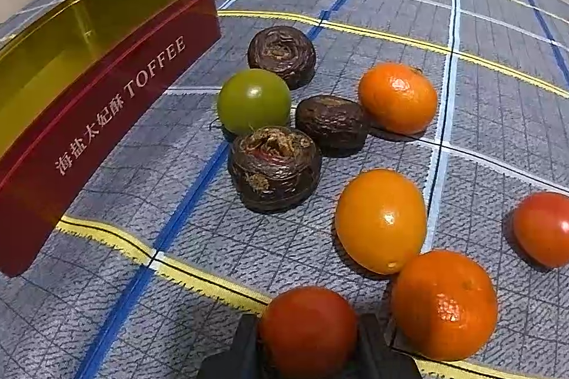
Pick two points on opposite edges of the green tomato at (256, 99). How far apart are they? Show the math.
True size ≈ 3.5 cm
Edge pixels: (217, 107), (290, 93)
Size in pixels = sqrt((290 - 217)^2 + (107 - 93)^2) = 74 px
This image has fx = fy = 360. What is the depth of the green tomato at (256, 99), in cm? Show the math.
Distance from the camera = focal length * true size / size in pixels = 360 * 3.5 / 74 = 17.0 cm
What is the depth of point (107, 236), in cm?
15.0
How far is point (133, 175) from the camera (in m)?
0.169
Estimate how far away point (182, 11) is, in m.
0.193
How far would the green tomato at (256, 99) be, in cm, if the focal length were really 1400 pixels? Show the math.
Distance from the camera = focal length * true size / size in pixels = 1400 * 3.5 / 74 = 66.2 cm
